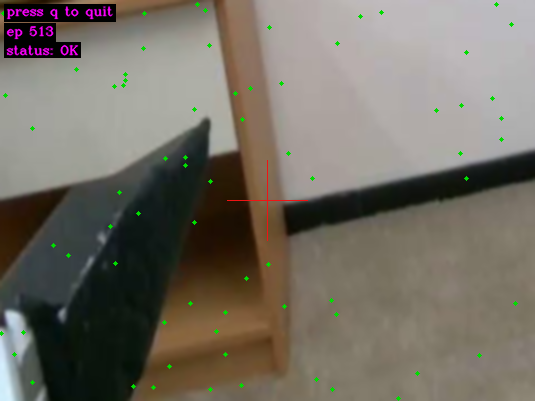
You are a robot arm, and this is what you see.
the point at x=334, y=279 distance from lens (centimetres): 96.0
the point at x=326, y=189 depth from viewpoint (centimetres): 107.2
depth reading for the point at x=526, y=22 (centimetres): 95.0
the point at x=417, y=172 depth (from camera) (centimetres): 105.1
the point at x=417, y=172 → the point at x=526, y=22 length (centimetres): 30.4
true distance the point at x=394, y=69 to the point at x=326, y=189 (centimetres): 22.3
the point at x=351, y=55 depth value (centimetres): 99.2
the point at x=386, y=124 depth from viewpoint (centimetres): 102.6
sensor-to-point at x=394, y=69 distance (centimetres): 99.4
